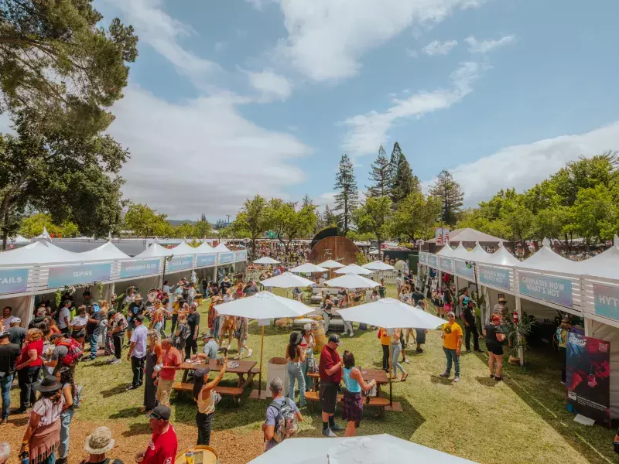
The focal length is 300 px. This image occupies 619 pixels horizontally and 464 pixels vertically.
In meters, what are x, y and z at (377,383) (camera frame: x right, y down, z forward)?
(1.42, 3.14, 6.28)

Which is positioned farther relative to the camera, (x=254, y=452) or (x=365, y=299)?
(x=365, y=299)

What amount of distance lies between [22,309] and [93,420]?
4571 mm

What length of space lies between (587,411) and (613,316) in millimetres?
2008

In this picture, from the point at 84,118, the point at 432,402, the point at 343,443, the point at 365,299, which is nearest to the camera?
the point at 343,443

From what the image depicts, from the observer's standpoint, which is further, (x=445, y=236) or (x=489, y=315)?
(x=445, y=236)

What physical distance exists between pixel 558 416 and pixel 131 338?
9.22m

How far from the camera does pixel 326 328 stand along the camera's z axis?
1184 cm

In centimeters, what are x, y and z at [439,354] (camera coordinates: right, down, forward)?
(430, 403, 989)

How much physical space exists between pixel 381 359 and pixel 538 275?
493cm

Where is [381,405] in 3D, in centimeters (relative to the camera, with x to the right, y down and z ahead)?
(145, 346, 601)

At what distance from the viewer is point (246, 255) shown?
29.9 metres

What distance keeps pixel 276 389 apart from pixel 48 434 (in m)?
2.94

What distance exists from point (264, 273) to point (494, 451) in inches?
822

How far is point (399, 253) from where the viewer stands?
119ft

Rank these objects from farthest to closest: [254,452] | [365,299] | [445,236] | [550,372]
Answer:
[445,236], [365,299], [550,372], [254,452]

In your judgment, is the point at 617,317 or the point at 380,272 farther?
the point at 380,272

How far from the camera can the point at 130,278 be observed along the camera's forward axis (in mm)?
12607

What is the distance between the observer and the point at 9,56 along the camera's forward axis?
992 centimetres

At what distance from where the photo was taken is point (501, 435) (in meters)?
5.46

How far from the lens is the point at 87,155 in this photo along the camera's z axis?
20787 mm

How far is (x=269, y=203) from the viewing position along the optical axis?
45.2 metres

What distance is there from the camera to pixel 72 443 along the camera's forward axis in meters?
5.23
